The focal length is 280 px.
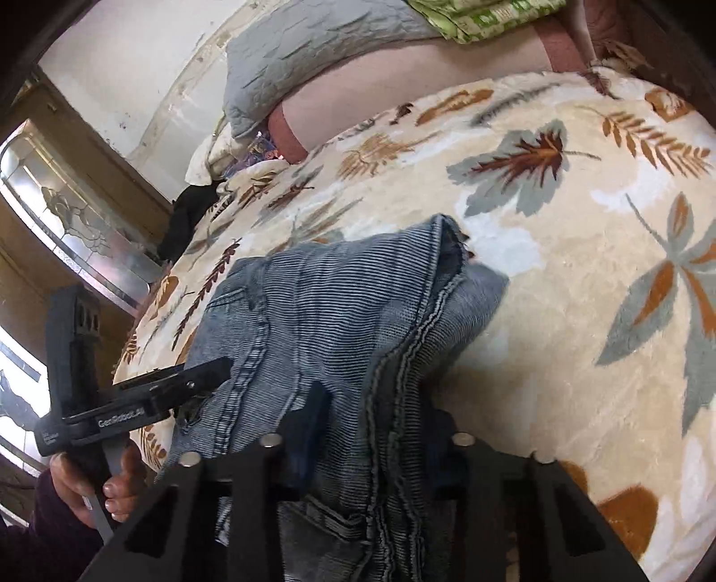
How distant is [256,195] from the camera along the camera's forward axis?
59.8 centimetres

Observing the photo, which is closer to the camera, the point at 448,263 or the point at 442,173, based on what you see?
the point at 448,263

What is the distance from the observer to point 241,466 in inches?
2.54

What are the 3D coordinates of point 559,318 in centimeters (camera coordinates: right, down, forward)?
(10.1, 0.1, 11.5)

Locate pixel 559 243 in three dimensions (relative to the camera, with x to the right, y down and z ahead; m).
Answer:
(0.122, -0.045, 0.135)

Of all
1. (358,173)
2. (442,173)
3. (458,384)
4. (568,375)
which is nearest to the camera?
(568,375)

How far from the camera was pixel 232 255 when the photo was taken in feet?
1.397

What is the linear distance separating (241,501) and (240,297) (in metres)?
0.166

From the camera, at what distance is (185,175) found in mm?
1052

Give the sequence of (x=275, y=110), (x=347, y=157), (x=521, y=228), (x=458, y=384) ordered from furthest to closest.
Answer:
(x=275, y=110), (x=347, y=157), (x=521, y=228), (x=458, y=384)

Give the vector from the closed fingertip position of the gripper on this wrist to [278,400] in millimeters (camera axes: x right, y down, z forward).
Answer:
(-44, 6, 1)

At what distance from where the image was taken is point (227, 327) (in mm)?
191

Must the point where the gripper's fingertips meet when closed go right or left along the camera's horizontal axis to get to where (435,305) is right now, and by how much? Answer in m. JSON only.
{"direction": "right", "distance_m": 0.030}

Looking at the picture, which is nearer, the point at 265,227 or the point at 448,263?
the point at 448,263

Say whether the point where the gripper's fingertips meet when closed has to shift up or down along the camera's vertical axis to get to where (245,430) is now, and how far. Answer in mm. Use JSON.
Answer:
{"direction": "down", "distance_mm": 24}

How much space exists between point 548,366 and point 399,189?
227 millimetres

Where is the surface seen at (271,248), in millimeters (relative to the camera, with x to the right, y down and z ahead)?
(-123, -91, 349)

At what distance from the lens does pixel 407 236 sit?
12.2 cm

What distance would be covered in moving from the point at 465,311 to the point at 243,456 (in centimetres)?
10.8

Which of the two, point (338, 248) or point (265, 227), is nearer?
point (338, 248)

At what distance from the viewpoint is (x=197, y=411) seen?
0.156 meters

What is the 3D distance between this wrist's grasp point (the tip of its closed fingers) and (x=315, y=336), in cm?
3.6

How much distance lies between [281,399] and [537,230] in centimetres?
18.6

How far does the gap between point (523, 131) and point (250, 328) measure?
32.5cm

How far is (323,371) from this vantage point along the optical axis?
12.5cm

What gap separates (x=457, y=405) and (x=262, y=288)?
0.432 ft

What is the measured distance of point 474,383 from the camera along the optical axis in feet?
0.410
